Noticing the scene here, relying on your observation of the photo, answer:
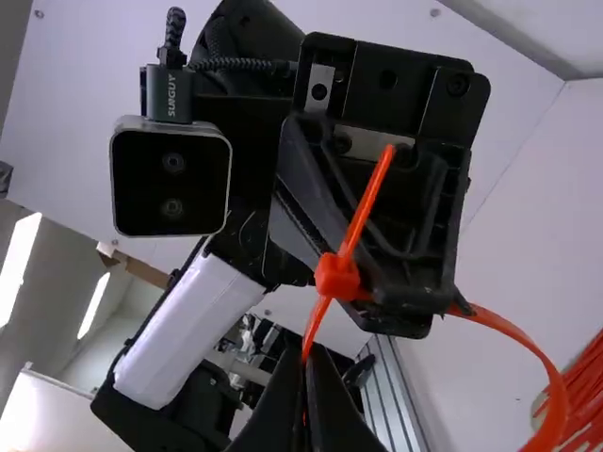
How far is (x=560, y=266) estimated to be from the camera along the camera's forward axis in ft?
1.797

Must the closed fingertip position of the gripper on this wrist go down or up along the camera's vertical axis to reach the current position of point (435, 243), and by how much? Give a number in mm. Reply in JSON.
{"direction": "up", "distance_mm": 31}

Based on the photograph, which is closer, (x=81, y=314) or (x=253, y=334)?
(x=253, y=334)

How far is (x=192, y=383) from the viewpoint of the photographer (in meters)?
0.374

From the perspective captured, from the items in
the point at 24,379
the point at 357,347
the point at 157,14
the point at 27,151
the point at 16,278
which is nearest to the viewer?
the point at 157,14

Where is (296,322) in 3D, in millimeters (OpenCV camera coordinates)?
(-16, 228, 913)

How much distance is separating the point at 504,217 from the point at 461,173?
69.0 centimetres

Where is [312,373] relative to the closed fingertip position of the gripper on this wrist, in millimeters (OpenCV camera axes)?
(1, -6, -20)

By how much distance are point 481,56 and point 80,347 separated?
508.9 cm

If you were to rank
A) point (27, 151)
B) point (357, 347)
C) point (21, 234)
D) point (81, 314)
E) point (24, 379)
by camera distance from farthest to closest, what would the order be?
point (81, 314)
point (24, 379)
point (21, 234)
point (357, 347)
point (27, 151)

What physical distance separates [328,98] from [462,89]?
4.7cm

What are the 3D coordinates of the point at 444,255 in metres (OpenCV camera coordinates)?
(0.035, 0.006, 0.091)

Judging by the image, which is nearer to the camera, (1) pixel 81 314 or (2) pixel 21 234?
(2) pixel 21 234

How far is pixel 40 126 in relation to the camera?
2.478ft

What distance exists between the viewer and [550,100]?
0.745m

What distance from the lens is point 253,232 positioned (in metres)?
0.241

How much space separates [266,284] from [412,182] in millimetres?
168

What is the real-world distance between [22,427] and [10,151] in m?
3.701

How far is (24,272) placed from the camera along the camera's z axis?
2821mm

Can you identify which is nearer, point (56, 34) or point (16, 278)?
point (56, 34)

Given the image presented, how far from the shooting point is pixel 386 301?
0.076m

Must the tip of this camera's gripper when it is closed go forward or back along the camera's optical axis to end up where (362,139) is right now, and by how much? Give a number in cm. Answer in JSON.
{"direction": "forward", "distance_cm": 3.1}

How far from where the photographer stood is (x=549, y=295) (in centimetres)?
54.1

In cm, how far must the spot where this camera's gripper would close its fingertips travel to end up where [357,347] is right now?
89.3

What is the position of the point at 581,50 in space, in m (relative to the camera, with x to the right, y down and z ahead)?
(0.494, -0.319, 0.648)

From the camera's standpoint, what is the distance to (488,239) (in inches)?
28.83

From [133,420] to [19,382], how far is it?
4.144 metres
